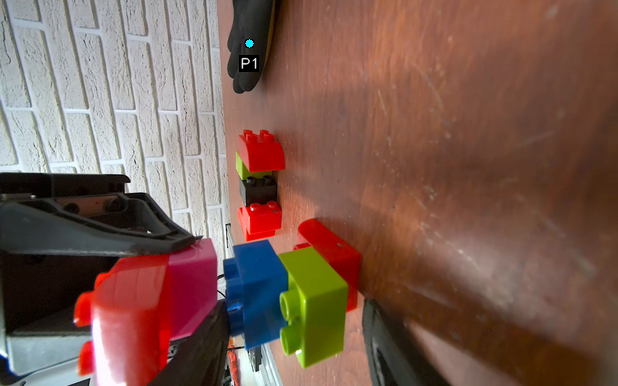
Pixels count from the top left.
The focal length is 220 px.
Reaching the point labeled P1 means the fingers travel 4.0 centimeters left, 10.8 centimeters up and 14.2 centimeters forward.
